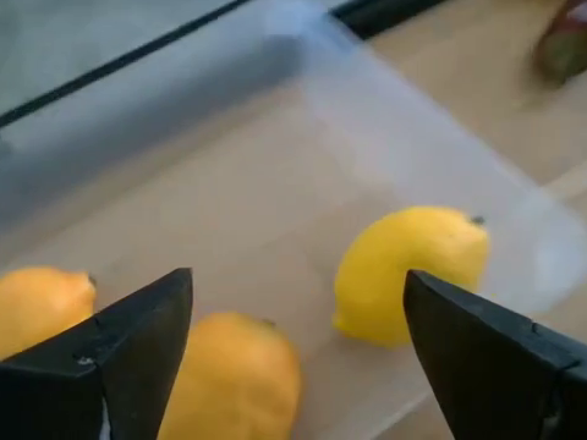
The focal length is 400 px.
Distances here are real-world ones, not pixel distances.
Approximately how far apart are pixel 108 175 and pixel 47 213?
4.2 cm

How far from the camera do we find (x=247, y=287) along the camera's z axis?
20.3 cm

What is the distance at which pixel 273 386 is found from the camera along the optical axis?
0.137 m

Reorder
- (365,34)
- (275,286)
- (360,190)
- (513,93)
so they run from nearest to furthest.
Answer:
(275,286), (360,190), (513,93), (365,34)

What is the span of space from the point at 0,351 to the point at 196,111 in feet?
0.550

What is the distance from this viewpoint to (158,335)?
84 millimetres

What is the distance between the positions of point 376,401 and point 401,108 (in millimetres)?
169

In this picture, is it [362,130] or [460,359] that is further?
[362,130]

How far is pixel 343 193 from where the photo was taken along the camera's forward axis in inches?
8.85

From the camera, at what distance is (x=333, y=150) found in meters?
0.238

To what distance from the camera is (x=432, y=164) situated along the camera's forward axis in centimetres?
23.1

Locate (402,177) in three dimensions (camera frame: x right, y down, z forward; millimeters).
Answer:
(60, -24, 228)

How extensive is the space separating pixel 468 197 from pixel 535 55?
11.7cm

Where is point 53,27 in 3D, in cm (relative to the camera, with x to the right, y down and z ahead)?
(-112.1, -89.9, 174.9)

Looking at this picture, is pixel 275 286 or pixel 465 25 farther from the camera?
pixel 465 25

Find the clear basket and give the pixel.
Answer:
[269,135]

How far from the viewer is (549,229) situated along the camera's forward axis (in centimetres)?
20.9

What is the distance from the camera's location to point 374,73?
26.5cm
